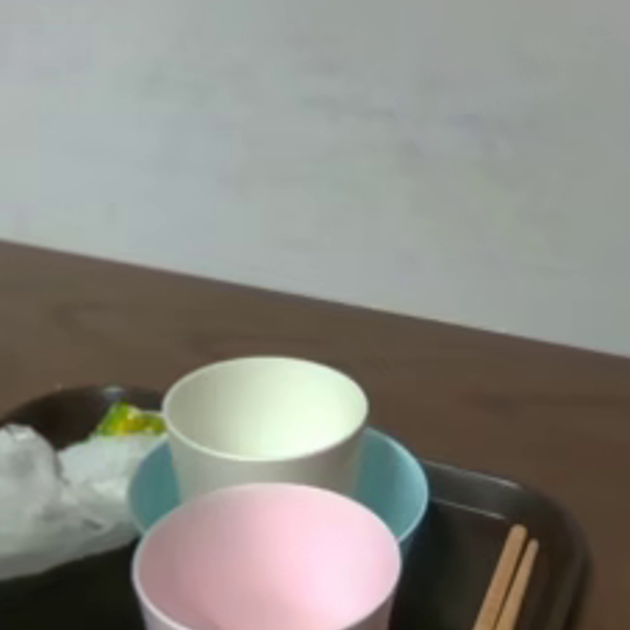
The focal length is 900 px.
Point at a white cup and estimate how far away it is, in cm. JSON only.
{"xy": [267, 412], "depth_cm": 35.7}
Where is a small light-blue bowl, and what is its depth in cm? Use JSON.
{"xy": [389, 473], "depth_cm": 38.0}
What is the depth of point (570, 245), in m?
0.596
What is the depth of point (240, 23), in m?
0.606
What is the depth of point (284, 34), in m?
0.599
